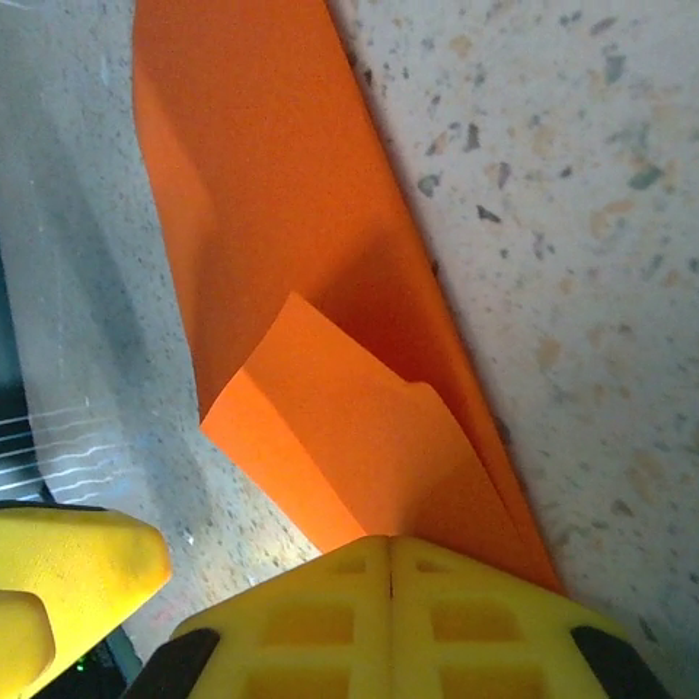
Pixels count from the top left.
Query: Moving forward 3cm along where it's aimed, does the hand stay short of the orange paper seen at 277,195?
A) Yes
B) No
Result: A
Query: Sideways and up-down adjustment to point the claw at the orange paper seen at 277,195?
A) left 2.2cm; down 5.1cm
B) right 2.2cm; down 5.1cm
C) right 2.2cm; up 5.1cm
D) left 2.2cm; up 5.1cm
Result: D
